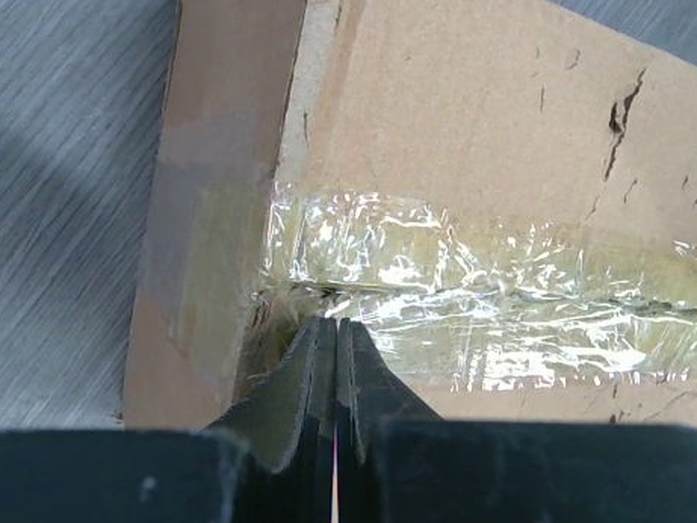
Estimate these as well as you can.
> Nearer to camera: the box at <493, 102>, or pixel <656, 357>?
The box at <493, 102> sits closer.
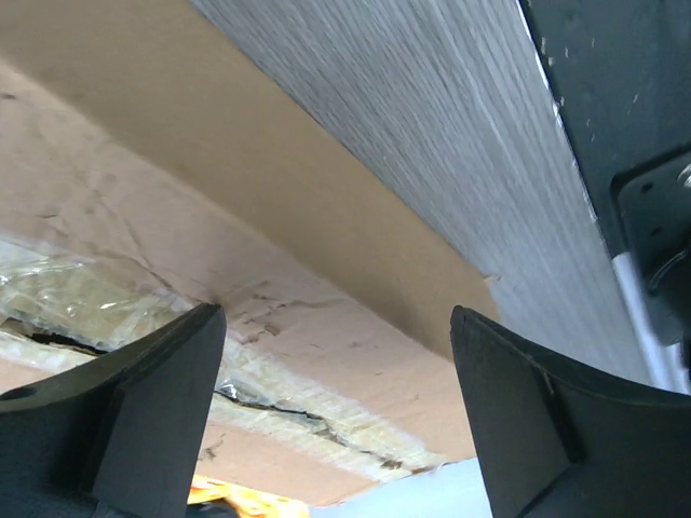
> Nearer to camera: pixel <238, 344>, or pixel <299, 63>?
Pixel <238, 344> sits closer.
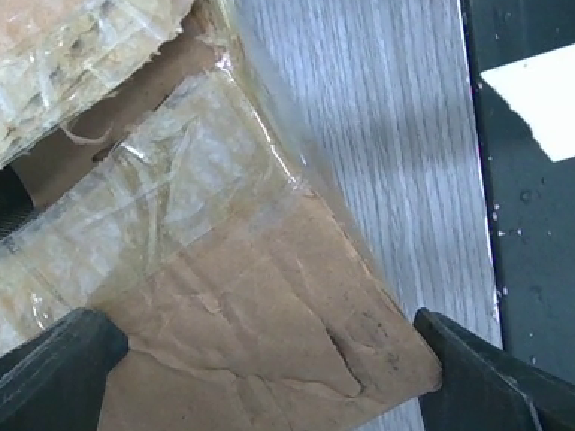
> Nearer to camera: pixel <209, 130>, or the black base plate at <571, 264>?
Pixel <209, 130> sits closer.
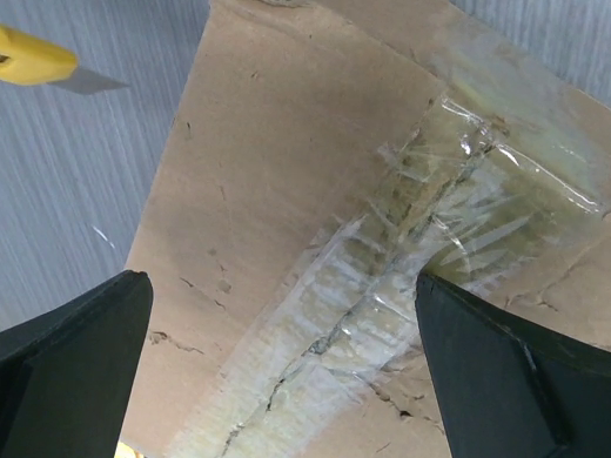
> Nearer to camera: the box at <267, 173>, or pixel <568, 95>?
The box at <267, 173> sits closer.
